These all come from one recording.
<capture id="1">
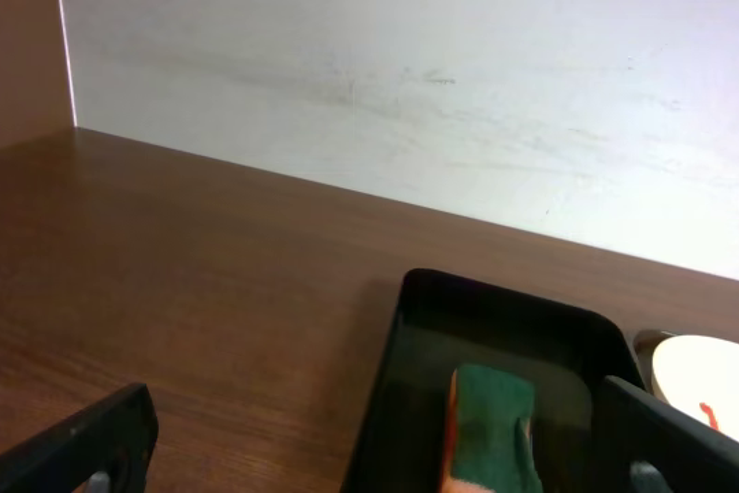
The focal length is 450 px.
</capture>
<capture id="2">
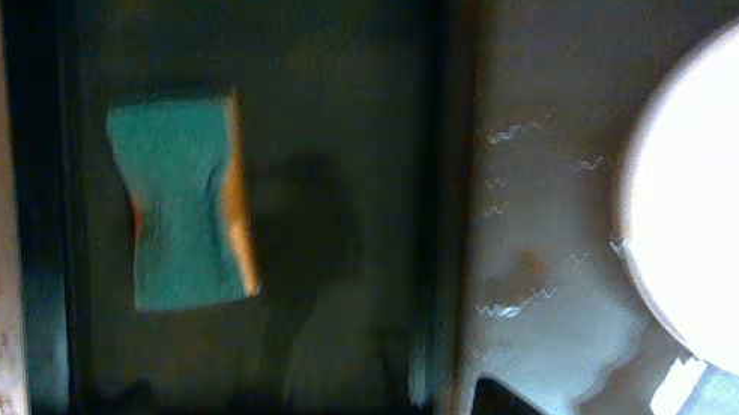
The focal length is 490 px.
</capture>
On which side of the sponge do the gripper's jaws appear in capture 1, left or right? Left.
